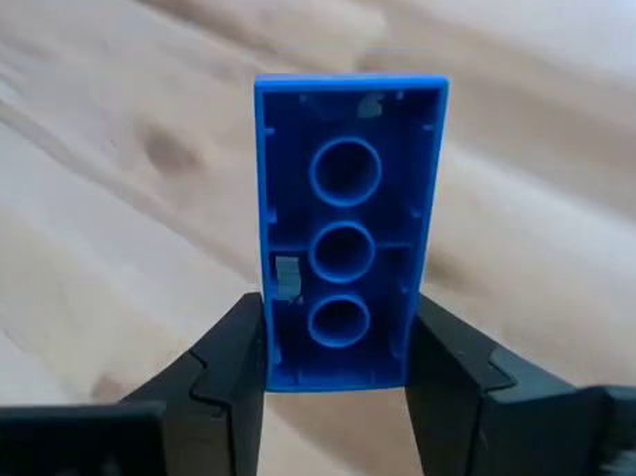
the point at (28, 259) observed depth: 21.3 centimeters
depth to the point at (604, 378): 16.4 centimeters
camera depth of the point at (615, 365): 16.4 centimeters
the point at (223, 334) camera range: 8.2 centimeters
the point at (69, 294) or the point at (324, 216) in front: the point at (324, 216)
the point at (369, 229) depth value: 8.5 centimeters
